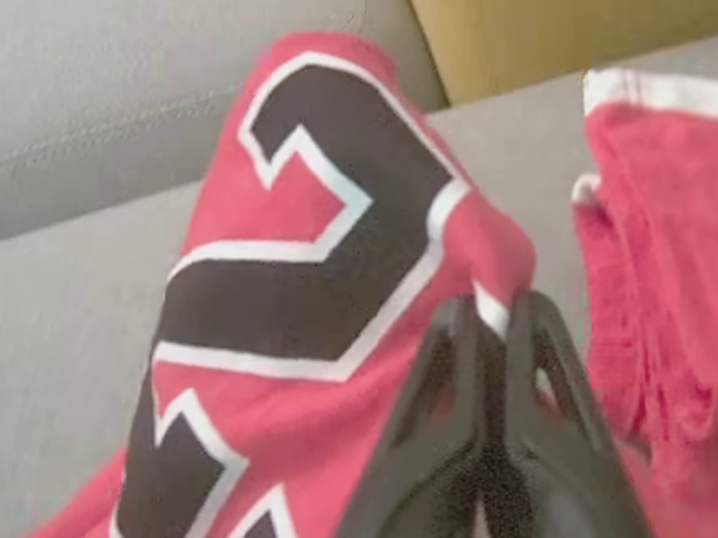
<question>What depth does the camera see the cloth at pixel (285, 305) at, in mm? Reply in plain English.</question>
<answer>The depth is 113 millimetres.</answer>
<question>In this image, which is closer: the spot at pixel (134, 85) or the spot at pixel (247, 335)? Reply in plain English.</question>
<answer>The spot at pixel (247, 335) is closest.</answer>
<question>Estimate the camera's range to the spot at pixel (247, 458). (Unit: mm) Reply in plain English.</question>
<answer>Depth: 113 millimetres.</answer>
